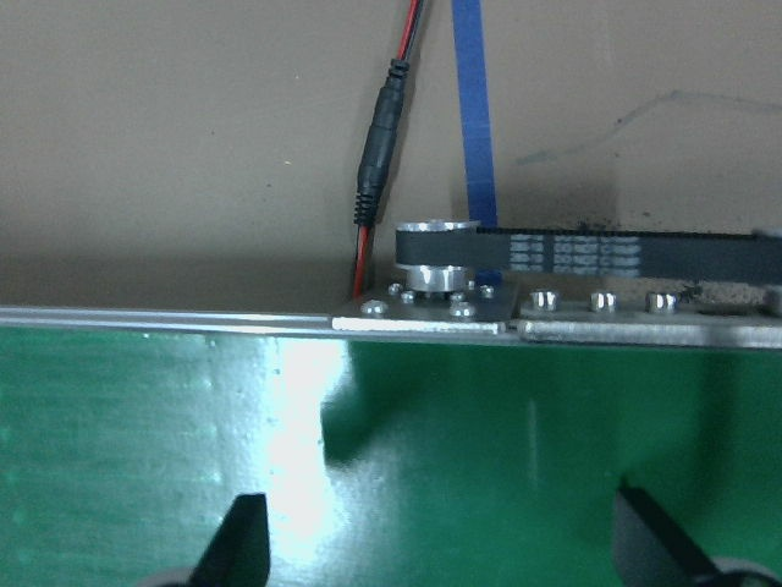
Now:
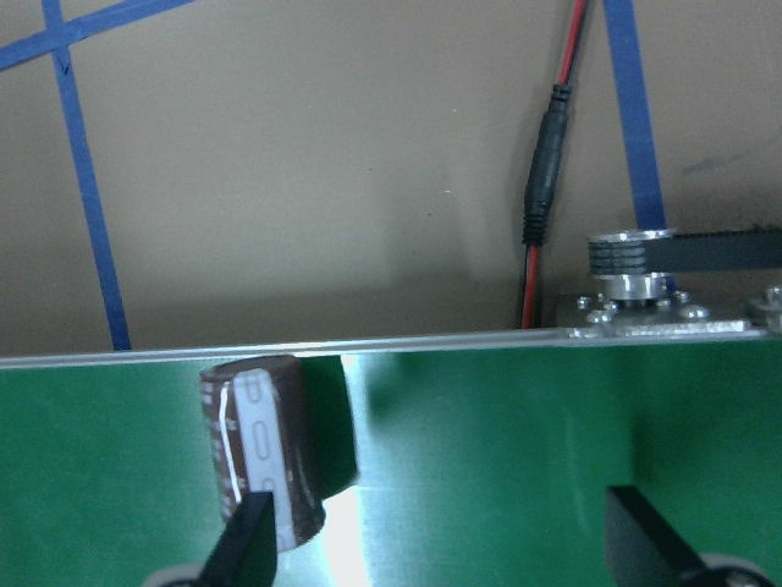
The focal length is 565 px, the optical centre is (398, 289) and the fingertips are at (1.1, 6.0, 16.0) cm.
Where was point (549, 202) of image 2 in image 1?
[381, 183]
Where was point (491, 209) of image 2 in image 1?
[330, 185]
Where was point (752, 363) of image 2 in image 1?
[500, 368]
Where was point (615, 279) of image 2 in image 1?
[413, 269]
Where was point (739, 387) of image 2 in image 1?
[490, 390]
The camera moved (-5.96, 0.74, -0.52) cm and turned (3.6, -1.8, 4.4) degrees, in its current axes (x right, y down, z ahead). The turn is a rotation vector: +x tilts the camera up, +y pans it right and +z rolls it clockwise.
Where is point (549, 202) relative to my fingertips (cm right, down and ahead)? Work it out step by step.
Same point in image 1: (381, 183)
Lens distortion: small
Without the rotation = (381, 183) rotated by (-3.6, 1.8, -4.4) degrees = (392, 220)
Shift in x = 392 - 549 = -157 px
Pixels from centre = 392 - 398 = -6 px
Depth = (focal length * move right - pixels from centre * move ahead) / shift = (565 * (-5.96) - (-6) * (-0.52)) / (-157) = (-3367.4 - 3.12) / (-157) = -3370.52 / (-157) = 21.5 cm
Right of the camera = (x - centre x) * depth / focal length = (549 - 398) * 21.5 / 565 = 5.7 cm
Down from the camera = (y - centre y) * depth / focal length = (202 - 289) * 21.5 / 565 = -3.3 cm
From the fingertips = (right, down, depth) - fingertips = (5.7, -3.3, 21.5) - (1.1, 6.0, 16.0) = (4.6, -9.3, 5.5) cm
If I closed now, would that point be between the fingertips? no
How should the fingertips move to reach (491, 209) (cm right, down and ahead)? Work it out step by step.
Same point in image 1: (330, 185)
Lens distortion: small
Without the rotation = (330, 185) rotated by (-3.6, 1.8, -4.4) degrees = (342, 226)
Shift in x = 342 - 491 = -149 px
Pixels from centre = 342 - 398 = -56 px
Depth = (focal length * move right - pixels from centre * move ahead) / shift = (565 * (-5.96) - (-56) * (-0.52)) / (-149) = (-3367.4 - 29.12) / (-149) = -3396.52 / (-149) = 22.8 cm
Right of the camera = (x - centre x) * depth / focal length = (491 - 398) * 22.8 / 565 = 3.8 cm
Down from the camera = (y - centre y) * depth / focal length = (209 - 289) * 22.8 / 565 = -3.2 cm
From the fingertips = (right, down, depth) - fingertips = (3.8, -3.2, 22.8) - (1.1, 6.0, 16.0) = (2.7, -9.2, 6.8) cm
If I closed now, would that point be between the fingertips? no
